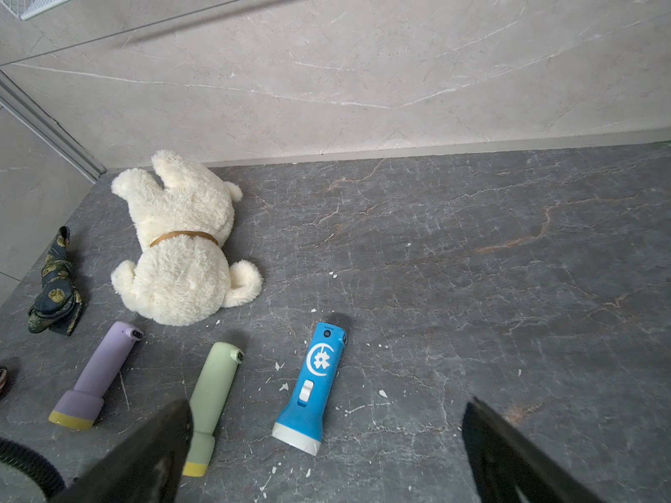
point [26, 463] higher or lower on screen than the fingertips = Lower.
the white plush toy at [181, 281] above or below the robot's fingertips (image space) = Above.
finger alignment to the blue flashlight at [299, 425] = 1.2 inches to the left and 6.4 inches down.
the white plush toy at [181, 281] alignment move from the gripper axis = 7.0 inches to the left and 3.5 inches down.
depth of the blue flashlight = 10.3 inches.
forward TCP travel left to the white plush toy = 8.6 inches.
